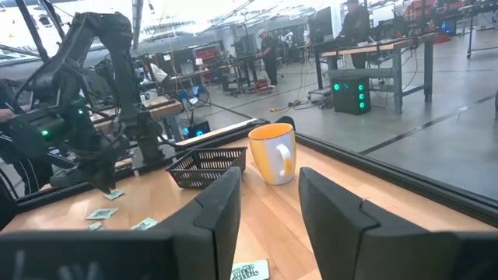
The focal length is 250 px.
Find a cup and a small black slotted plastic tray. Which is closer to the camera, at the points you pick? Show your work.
Cup: at (272, 138), depth ≈ 44.5 cm
Small black slotted plastic tray: at (205, 163), depth ≈ 63.0 cm
Comparison: 44.5 < 63.0
Answer: cup
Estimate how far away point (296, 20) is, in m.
4.603
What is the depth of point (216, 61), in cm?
464.9
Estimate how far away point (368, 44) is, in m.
3.001
